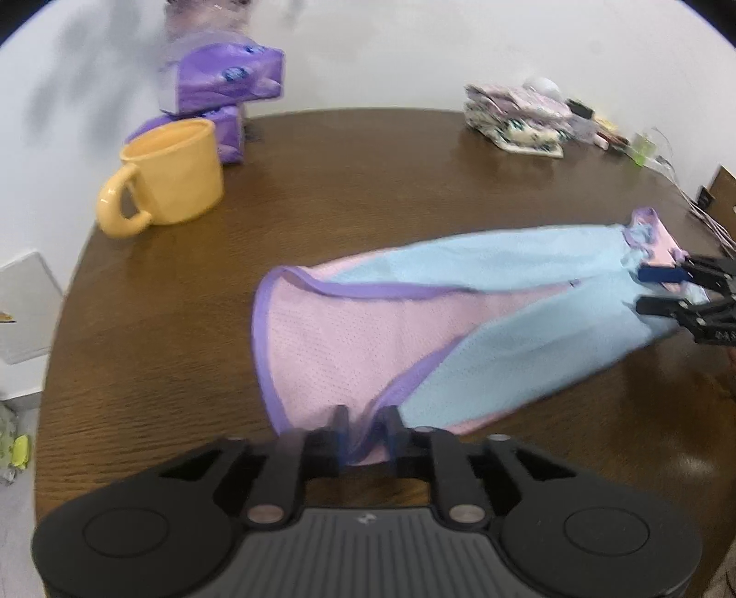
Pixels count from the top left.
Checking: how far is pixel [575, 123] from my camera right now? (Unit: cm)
about 62.0 centimetres
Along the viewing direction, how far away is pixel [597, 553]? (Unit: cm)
about 4.0 centimetres
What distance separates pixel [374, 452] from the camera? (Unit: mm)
about 164 millimetres
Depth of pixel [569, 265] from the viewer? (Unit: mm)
about 277 millimetres
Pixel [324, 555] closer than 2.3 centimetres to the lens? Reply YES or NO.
NO
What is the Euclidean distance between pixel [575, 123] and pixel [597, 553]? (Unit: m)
about 0.938 metres
